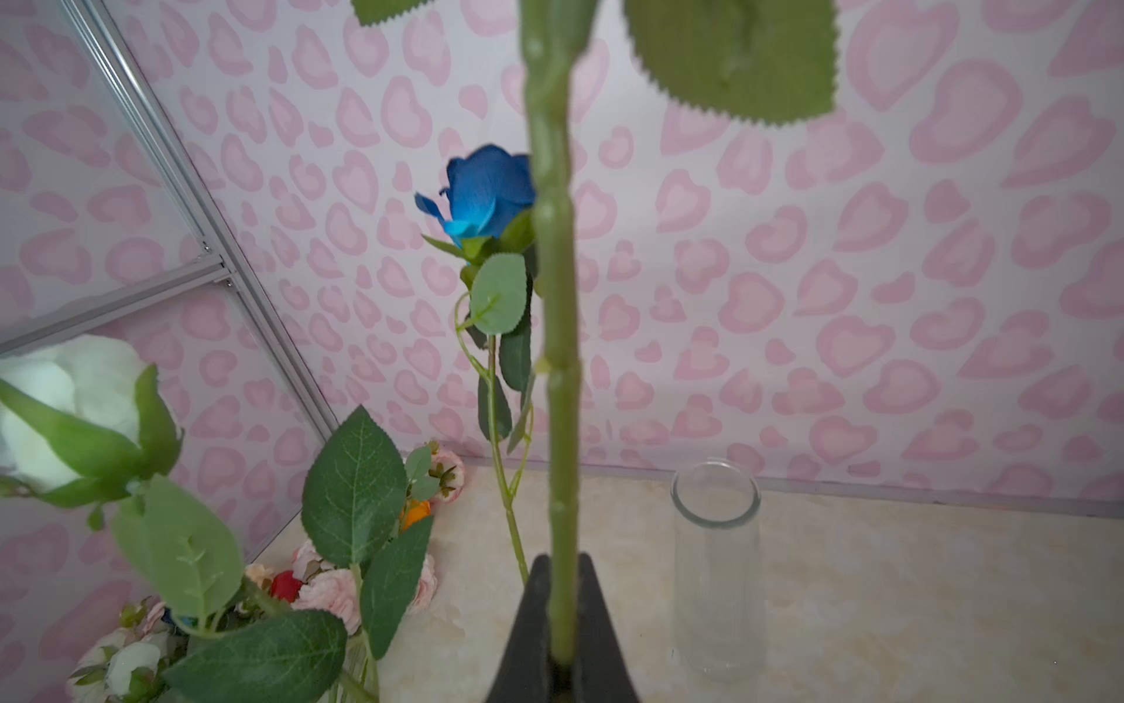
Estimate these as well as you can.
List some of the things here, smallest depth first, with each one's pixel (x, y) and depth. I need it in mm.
- blue rose: [487, 188], 179 mm
- white rose: [121, 667], 422 mm
- pink flower: [152, 622], 481 mm
- pink flower: [306, 559], 500 mm
- red flower: [284, 586], 511 mm
- pink flower: [453, 481], 634 mm

